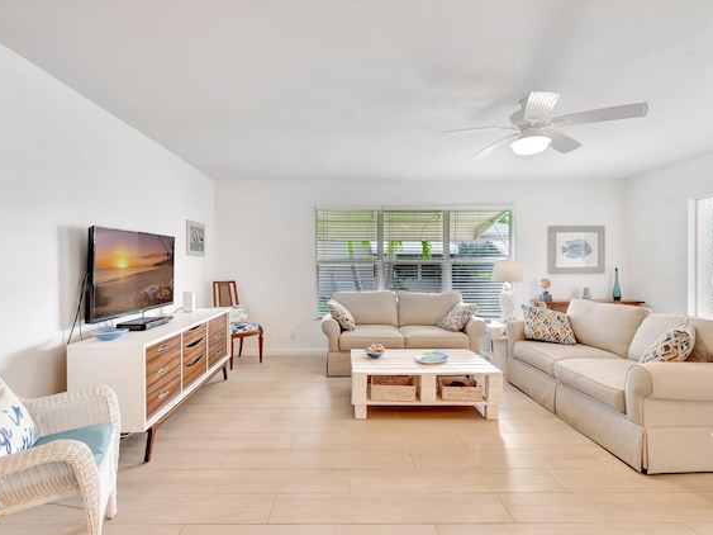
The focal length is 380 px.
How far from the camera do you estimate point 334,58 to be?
7.24ft

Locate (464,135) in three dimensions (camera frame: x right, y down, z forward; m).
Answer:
(0.99, -1.22, 3.47)

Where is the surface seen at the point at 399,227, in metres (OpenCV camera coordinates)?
(0.62, -0.58, 5.48)

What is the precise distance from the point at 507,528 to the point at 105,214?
338cm

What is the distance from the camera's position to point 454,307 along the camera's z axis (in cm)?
485

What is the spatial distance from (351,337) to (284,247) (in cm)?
179

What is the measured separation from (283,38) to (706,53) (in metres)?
2.39

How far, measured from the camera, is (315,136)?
11.5 ft

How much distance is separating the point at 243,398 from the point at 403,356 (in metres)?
1.58

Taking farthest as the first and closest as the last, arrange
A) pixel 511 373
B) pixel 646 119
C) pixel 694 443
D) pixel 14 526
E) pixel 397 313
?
1. pixel 397 313
2. pixel 511 373
3. pixel 646 119
4. pixel 694 443
5. pixel 14 526

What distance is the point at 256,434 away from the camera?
2.84 metres

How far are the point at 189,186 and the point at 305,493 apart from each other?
372 centimetres

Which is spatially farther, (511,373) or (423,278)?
(423,278)

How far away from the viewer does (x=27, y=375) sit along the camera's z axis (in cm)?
222

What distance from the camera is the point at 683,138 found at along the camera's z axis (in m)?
3.64

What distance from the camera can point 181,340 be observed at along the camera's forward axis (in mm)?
2956

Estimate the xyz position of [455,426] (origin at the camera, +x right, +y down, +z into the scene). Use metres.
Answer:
(0.78, 1.26, 3.00)

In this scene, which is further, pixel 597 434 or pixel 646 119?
pixel 646 119

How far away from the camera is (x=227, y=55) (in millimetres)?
2159

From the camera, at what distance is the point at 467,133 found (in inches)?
135

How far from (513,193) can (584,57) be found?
3392 millimetres

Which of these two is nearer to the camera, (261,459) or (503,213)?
(261,459)

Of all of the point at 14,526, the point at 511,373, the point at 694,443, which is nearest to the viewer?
the point at 14,526
